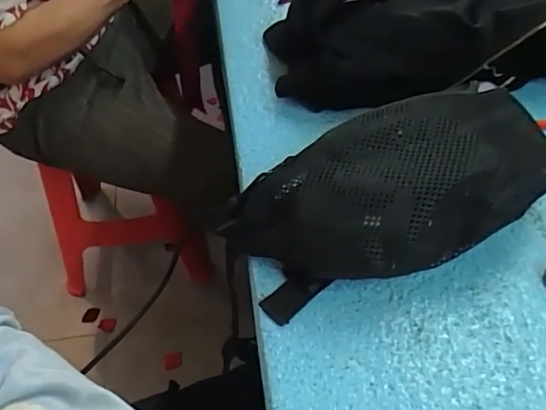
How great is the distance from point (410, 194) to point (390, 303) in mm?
89

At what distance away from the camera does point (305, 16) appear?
56.8 cm

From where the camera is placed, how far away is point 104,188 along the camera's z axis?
1.360 metres

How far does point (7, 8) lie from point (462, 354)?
0.611 metres

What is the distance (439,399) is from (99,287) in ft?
3.317

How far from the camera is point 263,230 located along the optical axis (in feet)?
1.221

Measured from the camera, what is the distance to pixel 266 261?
395 millimetres

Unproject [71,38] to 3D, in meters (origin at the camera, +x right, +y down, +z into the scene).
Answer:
(-0.263, -0.218, 0.637)

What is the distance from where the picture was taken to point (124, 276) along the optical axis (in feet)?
3.838

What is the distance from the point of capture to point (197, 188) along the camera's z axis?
0.795m

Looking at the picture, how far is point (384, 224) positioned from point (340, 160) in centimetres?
5.7

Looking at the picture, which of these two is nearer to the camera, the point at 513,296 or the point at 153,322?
the point at 513,296

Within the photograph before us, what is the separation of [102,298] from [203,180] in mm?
578

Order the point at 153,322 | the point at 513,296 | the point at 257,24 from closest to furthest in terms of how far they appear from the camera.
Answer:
the point at 513,296 < the point at 257,24 < the point at 153,322

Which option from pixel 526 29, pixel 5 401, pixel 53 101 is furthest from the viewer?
pixel 53 101

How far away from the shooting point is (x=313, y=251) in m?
0.354

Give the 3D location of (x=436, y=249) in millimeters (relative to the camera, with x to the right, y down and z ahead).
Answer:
(109, 30, 340)

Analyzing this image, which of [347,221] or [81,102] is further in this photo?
[81,102]

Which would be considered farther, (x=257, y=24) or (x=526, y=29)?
(x=257, y=24)

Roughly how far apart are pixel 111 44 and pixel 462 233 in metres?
0.669

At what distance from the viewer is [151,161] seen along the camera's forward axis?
76.0 centimetres

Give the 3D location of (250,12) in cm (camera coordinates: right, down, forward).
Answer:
(-3.0, -25.4, 65.5)

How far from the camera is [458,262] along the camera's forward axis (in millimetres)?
393
